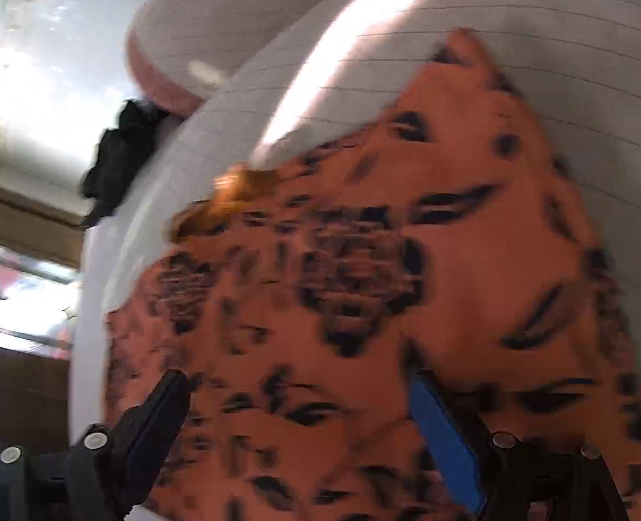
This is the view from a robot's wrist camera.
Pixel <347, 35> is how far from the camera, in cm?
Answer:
About 27.9 centimetres.
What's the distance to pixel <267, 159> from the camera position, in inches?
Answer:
I'd estimate 11.6 inches.
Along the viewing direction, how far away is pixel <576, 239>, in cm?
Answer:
9.9 centimetres or so.
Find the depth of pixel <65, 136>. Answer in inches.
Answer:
Maybe 33.0 inches.
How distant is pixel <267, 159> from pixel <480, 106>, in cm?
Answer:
Around 20.2 centimetres.
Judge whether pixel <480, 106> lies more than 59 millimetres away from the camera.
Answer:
yes
